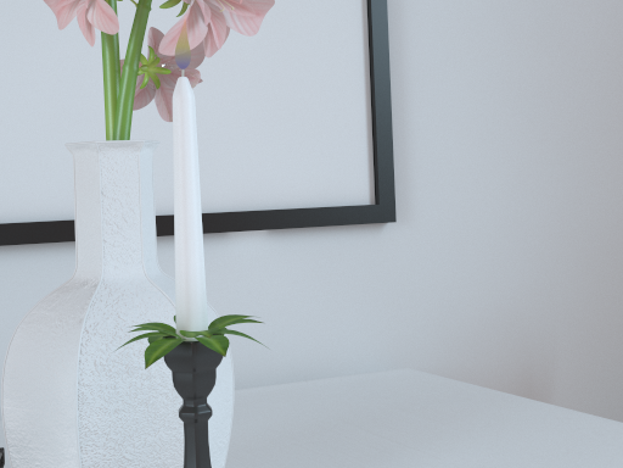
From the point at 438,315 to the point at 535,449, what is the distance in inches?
17.2

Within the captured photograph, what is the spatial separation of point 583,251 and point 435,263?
0.22 m

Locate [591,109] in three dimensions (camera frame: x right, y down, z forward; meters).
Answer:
(0.36, -0.16, 1.37)

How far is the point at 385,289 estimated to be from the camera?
4.05ft

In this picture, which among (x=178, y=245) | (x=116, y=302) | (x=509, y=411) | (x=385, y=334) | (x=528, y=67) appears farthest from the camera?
(x=528, y=67)

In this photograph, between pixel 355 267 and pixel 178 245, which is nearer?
pixel 178 245

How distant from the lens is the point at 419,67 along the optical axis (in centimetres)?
125

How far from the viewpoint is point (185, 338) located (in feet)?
1.79

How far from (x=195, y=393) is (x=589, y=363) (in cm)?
93

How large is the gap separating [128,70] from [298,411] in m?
0.44

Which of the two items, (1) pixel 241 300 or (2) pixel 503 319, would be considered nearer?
(1) pixel 241 300

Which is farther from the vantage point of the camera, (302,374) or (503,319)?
(503,319)

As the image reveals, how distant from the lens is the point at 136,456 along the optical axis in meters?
0.64

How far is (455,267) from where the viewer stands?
4.19ft

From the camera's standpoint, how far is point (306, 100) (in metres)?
1.17

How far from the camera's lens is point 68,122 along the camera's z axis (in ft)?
3.46

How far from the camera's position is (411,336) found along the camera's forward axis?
1252mm

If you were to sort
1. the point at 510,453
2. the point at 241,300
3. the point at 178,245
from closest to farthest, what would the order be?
the point at 178,245, the point at 510,453, the point at 241,300

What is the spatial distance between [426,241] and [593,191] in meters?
0.26

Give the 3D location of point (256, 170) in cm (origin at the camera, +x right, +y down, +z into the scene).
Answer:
(-6, -7, 115)

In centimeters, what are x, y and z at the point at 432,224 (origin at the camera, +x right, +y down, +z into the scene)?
(14, -1, 126)

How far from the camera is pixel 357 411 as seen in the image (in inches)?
39.2

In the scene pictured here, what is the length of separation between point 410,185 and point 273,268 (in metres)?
0.20
